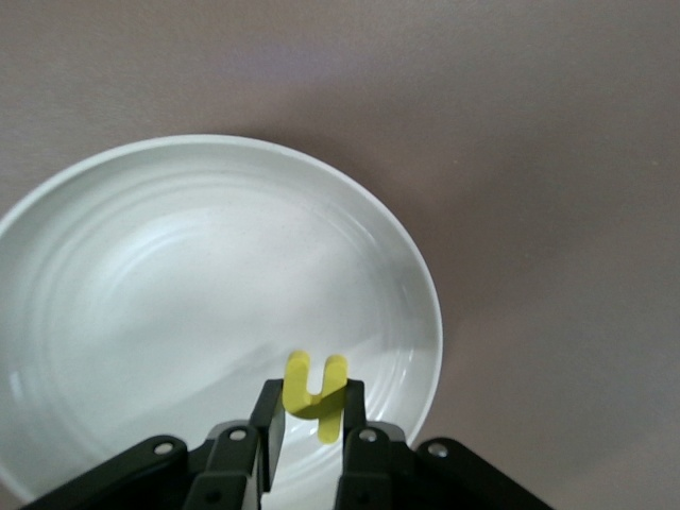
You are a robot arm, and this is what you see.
[request] Can you measure the beige plate near column 128, row 266 to the spot at pixel column 419, row 472?
[reply] 140mm
[request] Depth reading at the beige plate near column 128, row 266?
[reply] 174mm
[request] Check whether the distance from the camera to the spot at pixel column 377, row 38 is below 94mm. Write 1 for yes and 0 for no.
[reply] 0
[request] If you stretched a string from the spot at pixel column 105, row 281 straight to the spot at pixel column 82, row 137, how long would it be?
[reply] 59mm
[request] Tell me the distance between the camera and the spot at pixel column 114, row 283.
[reply] 175mm
[request] Has the spot at pixel column 332, row 103 got more than 300mm of space between it and the camera? Write 1 for yes and 0 for no.
[reply] 0
[request] Give an estimate of the distance between the spot at pixel column 377, row 38 and the spot at pixel column 308, row 67.
[reply] 32mm
